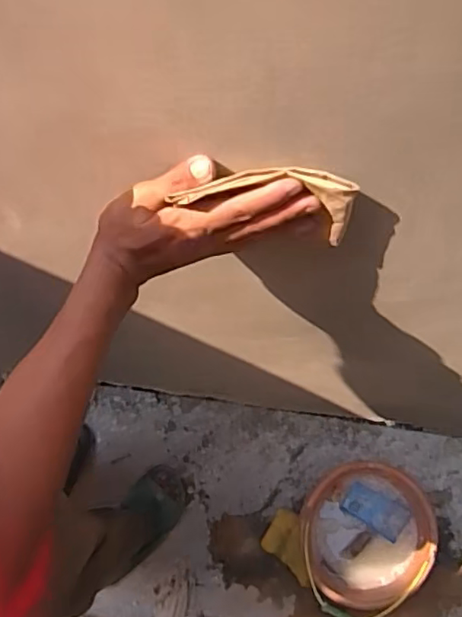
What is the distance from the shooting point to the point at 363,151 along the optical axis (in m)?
0.42

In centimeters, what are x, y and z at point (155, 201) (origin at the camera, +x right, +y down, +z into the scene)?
(-5.5, -7.8, 46.4)

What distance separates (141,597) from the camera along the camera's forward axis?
1276 millimetres

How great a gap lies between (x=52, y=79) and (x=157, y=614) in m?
1.17

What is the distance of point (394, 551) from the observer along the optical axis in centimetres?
120.0

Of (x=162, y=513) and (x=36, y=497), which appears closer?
(x=36, y=497)

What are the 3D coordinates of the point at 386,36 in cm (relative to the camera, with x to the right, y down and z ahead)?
(8.2, -14.0, 32.2)

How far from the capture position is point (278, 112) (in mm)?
397

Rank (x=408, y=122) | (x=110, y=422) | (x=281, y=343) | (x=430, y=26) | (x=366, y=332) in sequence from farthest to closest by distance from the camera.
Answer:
(x=110, y=422), (x=281, y=343), (x=366, y=332), (x=408, y=122), (x=430, y=26)

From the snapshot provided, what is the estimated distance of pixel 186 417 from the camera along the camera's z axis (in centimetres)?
142.6

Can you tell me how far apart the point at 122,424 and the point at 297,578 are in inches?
21.25

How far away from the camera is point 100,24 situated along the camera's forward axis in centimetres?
35.5

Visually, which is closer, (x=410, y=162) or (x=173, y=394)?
(x=410, y=162)

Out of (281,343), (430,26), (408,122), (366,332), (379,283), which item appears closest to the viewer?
(430,26)

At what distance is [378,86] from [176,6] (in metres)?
0.12

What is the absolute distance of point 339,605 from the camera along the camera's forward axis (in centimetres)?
112.3

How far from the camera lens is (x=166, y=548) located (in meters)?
1.34

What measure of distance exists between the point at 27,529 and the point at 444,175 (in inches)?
14.66

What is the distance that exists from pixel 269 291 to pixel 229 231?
0.24 metres

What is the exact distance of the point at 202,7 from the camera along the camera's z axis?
0.33 metres

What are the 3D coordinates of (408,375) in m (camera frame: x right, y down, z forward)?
(0.279, 0.108, 0.923)

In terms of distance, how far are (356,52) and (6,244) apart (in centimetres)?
46.6

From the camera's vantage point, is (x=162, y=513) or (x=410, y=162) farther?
(x=162, y=513)
